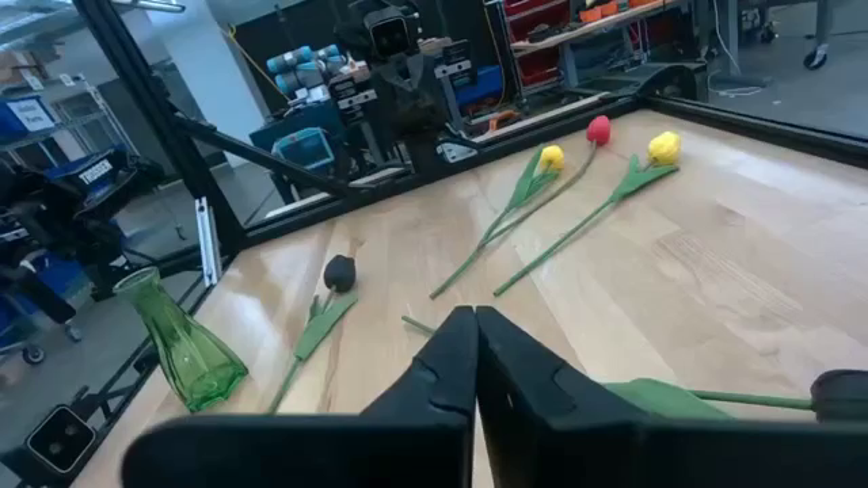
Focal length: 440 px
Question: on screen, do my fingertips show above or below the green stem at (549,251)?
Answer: Below

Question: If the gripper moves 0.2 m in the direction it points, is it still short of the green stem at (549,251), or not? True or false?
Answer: True

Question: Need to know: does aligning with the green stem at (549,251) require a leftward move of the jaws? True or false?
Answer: False

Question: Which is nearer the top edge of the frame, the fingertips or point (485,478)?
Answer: The fingertips

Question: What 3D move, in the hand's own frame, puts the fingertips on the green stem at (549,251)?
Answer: Right: 0.101 m, then down: 0.100 m, then forward: 0.307 m

